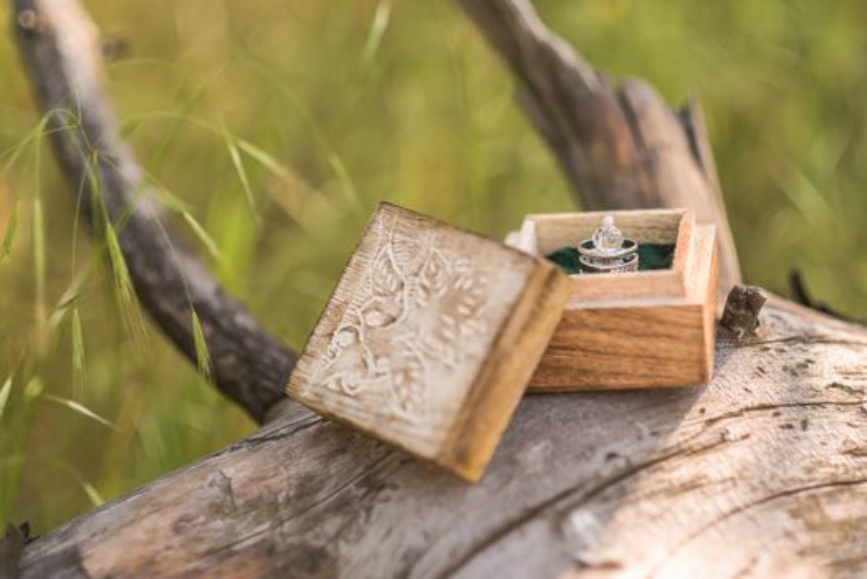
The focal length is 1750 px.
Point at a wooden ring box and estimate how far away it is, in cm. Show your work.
Pixel: (498, 326)
Endpoints: (296, 366), (713, 287)
Size in the image = sqrt((713 - 296)^2 + (366 - 287)^2) = 424 px
Actual size: about 12.7 cm
Distance = focal length * actual size / size in the image = 1750 * 12.7 / 424 = 52.4 cm
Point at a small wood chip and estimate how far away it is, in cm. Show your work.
Pixel: (743, 310)
Endpoints: (735, 334), (752, 287)
Size in the image = sqrt((752 - 735)^2 + (334 - 287)^2) = 50 px
Actual size: about 1.7 cm
Distance = focal length * actual size / size in the image = 1750 * 1.7 / 50 = 59.5 cm
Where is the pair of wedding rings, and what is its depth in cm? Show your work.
Pixel: (608, 250)
Endpoints: (578, 247), (637, 253)
Size in the image = sqrt((637 - 578)^2 + (253 - 247)^2) = 59 px
Actual size: about 1.9 cm
Distance = focal length * actual size / size in the image = 1750 * 1.9 / 59 = 56.4 cm
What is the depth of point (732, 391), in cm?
56.0
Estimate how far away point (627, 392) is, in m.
0.55
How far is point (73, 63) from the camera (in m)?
0.70
